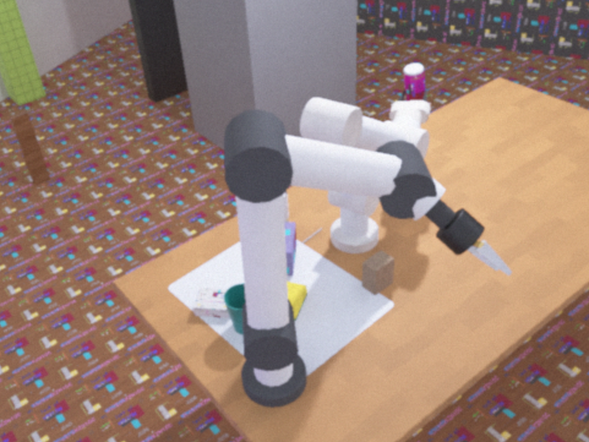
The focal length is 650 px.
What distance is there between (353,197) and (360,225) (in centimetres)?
10.0

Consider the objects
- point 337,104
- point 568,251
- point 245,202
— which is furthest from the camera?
point 568,251

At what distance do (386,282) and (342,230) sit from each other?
0.19 metres

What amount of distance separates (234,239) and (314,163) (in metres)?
0.73

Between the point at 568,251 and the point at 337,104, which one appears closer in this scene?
the point at 337,104

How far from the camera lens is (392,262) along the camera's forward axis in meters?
1.51

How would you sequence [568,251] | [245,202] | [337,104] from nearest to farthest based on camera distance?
[245,202], [337,104], [568,251]

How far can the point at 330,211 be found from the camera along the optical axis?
1.78 meters

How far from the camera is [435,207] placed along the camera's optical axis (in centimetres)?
118.4

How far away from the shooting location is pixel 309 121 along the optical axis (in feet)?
4.40

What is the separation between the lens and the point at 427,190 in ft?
3.79

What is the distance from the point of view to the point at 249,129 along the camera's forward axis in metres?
0.96

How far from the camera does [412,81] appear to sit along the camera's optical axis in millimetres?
1686

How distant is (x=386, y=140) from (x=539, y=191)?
0.58 meters

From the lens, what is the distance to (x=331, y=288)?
1.55 meters

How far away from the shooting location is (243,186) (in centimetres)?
96.3

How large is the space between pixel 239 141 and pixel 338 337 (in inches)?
24.99

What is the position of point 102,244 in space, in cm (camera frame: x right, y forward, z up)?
(-82.1, 271.9, -10.0)

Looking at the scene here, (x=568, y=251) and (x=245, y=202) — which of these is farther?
(x=568, y=251)

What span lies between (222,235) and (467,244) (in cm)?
74.4

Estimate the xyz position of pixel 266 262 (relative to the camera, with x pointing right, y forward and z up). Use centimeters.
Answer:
(-4.7, 108.5, -7.0)

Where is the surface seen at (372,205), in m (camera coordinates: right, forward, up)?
(0.190, 1.581, 0.039)
